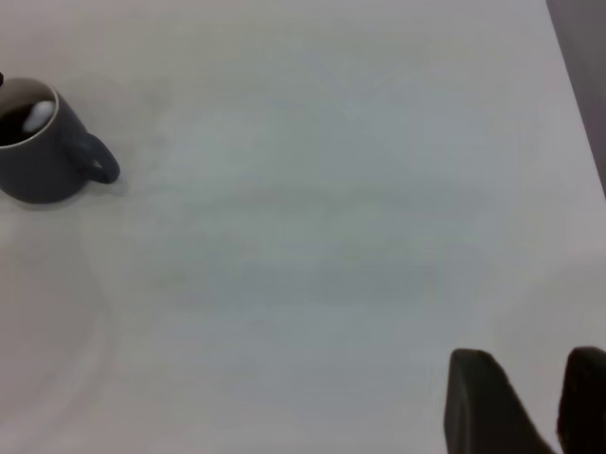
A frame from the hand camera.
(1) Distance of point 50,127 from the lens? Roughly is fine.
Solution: ~50 cm.
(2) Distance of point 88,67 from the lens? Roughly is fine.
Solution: ~63 cm.
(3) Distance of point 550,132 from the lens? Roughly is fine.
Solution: ~60 cm.
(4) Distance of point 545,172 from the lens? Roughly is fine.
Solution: ~58 cm.
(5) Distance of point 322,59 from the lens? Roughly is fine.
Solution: ~65 cm.
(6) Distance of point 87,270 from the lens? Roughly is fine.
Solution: ~52 cm.
